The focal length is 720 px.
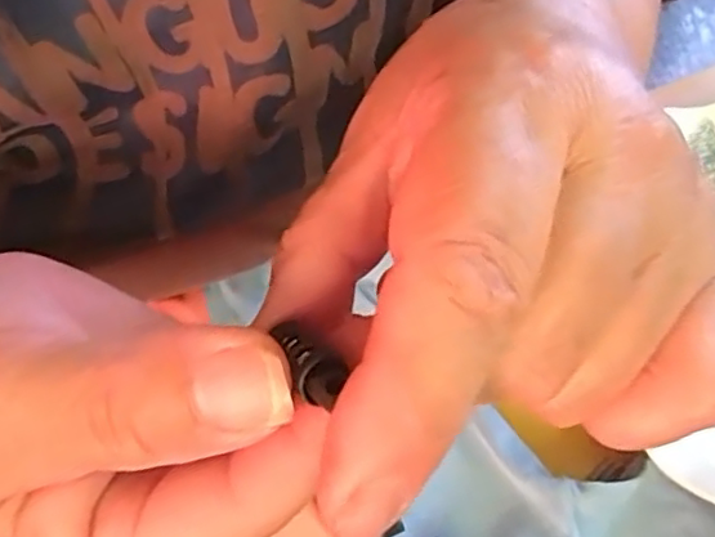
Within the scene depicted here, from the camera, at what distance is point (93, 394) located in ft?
0.40

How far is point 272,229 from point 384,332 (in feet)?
0.55

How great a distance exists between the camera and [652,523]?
26.9 cm

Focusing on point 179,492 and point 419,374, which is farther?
point 179,492

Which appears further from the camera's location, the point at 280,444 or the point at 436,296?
the point at 280,444

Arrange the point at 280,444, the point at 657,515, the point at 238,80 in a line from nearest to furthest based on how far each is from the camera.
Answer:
the point at 280,444 → the point at 238,80 → the point at 657,515

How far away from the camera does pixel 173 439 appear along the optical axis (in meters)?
0.12

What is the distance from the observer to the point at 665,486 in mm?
270

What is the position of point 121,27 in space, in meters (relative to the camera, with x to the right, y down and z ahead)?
(-0.066, -0.067, 0.193)

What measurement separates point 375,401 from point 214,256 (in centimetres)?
17.0

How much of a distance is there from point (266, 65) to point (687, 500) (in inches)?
8.31

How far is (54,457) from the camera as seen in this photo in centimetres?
12.8

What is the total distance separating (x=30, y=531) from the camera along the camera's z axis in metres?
0.14

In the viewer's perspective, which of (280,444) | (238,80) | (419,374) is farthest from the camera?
(238,80)

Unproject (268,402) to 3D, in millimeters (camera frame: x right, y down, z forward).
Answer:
(-15, 22, 119)

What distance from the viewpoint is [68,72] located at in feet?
0.63

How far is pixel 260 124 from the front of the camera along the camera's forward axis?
0.21m

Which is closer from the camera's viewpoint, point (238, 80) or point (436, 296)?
point (436, 296)

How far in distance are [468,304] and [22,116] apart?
0.15 m

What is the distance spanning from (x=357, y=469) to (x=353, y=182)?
0.06m

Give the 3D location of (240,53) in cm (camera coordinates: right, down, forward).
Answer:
(-3.3, -5.9, 19.3)

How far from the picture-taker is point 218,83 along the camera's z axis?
0.665 ft

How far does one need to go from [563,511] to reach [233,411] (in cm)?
17.5
